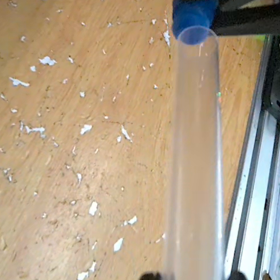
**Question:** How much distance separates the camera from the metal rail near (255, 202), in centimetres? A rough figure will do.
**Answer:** About 37 centimetres

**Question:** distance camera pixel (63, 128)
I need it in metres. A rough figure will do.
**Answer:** About 0.27 metres

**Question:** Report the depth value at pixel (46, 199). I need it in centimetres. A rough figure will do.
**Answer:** About 25 centimetres

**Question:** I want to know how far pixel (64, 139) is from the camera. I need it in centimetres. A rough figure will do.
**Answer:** About 26 centimetres

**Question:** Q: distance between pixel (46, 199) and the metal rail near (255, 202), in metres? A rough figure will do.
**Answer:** About 0.21 metres

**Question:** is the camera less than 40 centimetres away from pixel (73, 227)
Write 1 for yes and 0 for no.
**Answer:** 1

